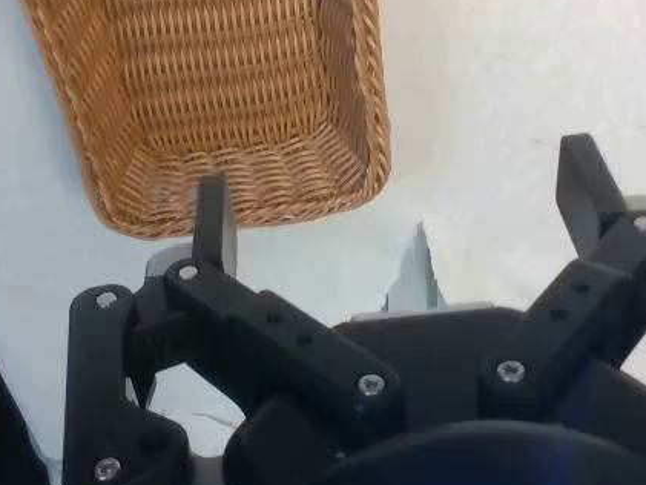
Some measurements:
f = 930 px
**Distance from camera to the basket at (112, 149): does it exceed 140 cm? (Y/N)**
N

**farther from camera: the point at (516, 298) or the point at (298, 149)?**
The point at (516, 298)

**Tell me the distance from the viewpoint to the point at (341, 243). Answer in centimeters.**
71.6 cm

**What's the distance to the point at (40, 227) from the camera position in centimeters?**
70.0 cm

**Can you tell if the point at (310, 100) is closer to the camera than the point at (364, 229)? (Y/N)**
Y

